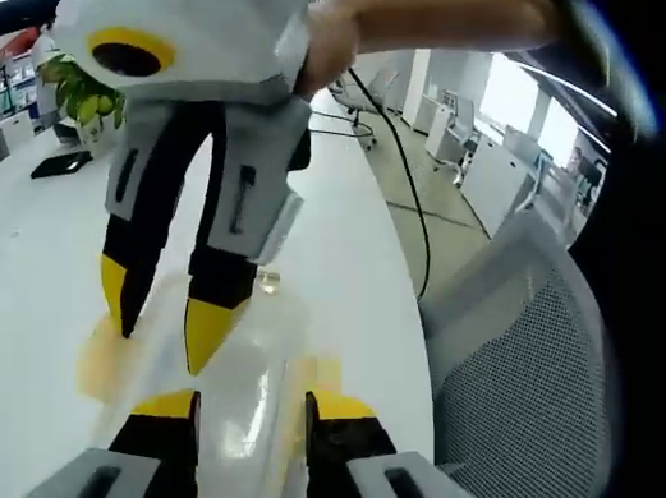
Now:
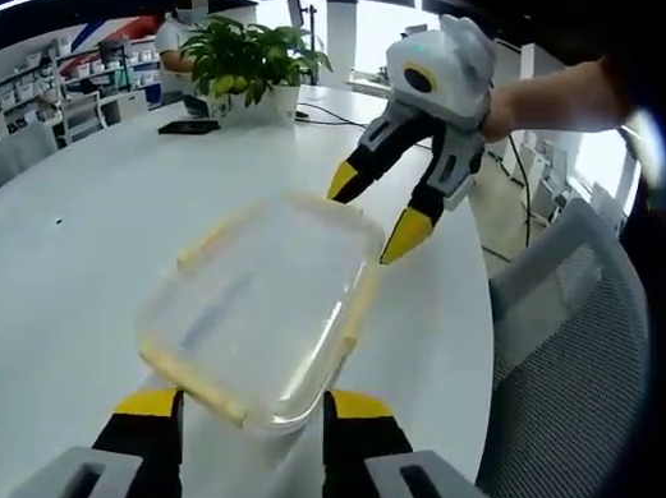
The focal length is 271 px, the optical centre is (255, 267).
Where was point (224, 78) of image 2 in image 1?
[87, 102]
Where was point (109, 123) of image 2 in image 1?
out of view
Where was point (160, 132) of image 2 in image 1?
[33, 177]
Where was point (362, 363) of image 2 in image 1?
[292, 462]
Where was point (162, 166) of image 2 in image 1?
[35, 233]
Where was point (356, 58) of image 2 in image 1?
hidden
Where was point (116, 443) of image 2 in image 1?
on the gripper
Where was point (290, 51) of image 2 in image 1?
hidden
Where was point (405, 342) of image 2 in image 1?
hidden
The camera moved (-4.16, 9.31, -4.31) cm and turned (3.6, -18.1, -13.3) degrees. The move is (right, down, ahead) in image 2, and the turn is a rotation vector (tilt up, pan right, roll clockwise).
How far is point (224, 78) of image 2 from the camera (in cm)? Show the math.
In image 1: (87, 102)
Lens distortion: too large to triangulate
Estimated depth ≈ 53.5 cm
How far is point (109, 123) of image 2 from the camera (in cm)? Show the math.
In image 1: out of view, so can't triangulate
Estimated depth ≈ 254.5 cm
